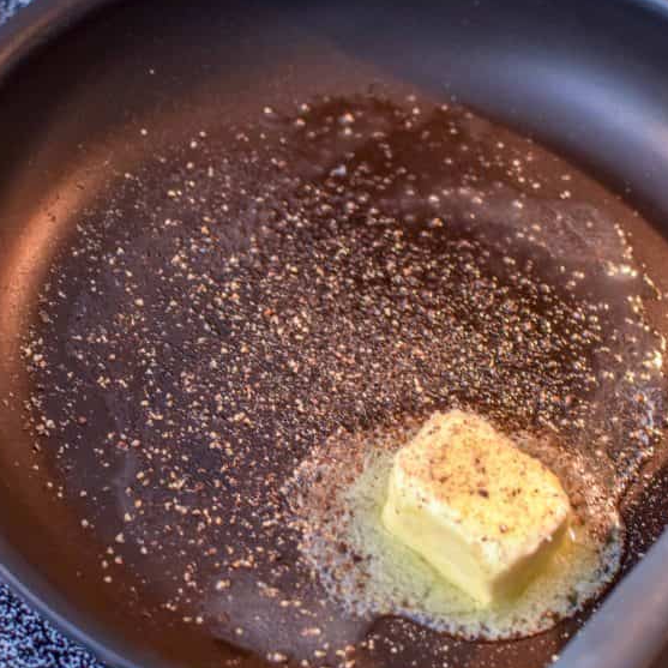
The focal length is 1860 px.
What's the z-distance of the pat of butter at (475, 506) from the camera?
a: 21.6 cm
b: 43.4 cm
b

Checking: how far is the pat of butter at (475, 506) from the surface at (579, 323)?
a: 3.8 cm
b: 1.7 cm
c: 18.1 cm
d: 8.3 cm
d

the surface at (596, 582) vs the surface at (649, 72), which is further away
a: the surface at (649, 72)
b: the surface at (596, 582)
a

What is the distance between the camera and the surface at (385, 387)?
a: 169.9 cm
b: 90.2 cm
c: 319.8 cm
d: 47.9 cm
d

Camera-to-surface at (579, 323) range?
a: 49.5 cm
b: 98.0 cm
a

